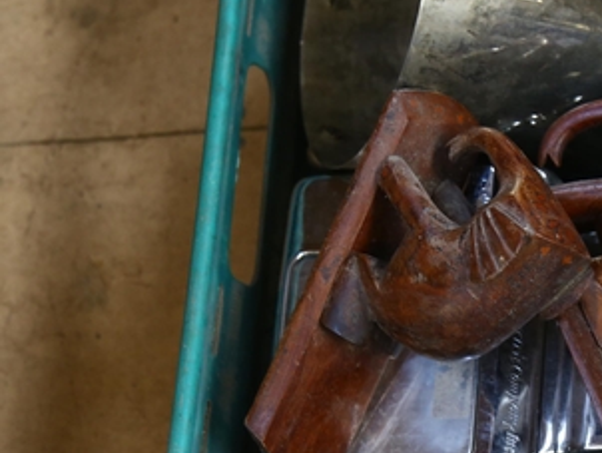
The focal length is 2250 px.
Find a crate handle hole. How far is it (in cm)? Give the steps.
Location: (250, 176)
Edges: (242, 282), (260, 68)
Size in pixels = sqrt((260 - 242)^2 + (282 - 68)^2) = 215 px
Physical size ≈ 11.7 cm
Depth = focal length * physical size / size in pixels = 2250 * 11.7 / 215 = 122.4 cm
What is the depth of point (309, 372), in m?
0.993
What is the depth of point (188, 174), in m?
1.232
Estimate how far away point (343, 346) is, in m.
1.000
